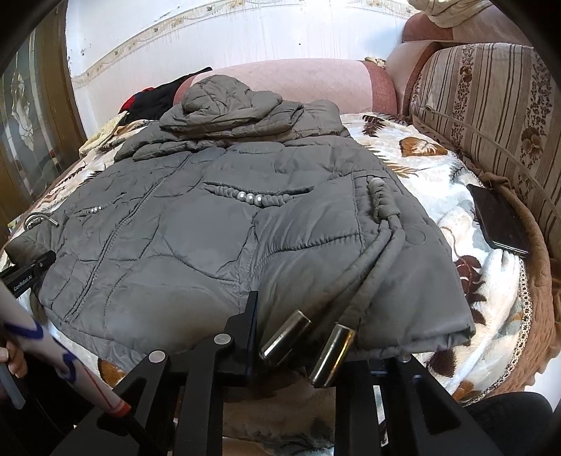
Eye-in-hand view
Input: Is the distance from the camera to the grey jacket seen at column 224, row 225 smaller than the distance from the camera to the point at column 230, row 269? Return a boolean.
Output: False
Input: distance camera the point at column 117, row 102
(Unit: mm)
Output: 809 millimeters.
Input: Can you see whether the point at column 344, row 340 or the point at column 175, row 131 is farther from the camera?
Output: The point at column 175, row 131.
